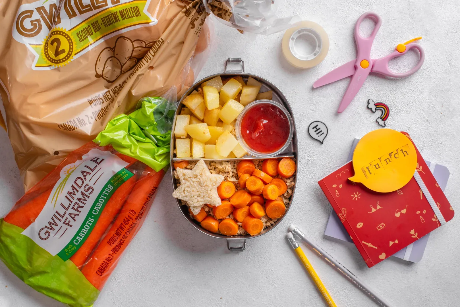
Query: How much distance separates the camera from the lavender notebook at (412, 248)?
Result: Depth: 426 millimeters.
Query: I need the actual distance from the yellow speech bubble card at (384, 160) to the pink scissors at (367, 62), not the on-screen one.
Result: Best guess: 107 millimeters.
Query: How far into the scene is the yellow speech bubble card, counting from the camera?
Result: Its depth is about 409 millimeters.
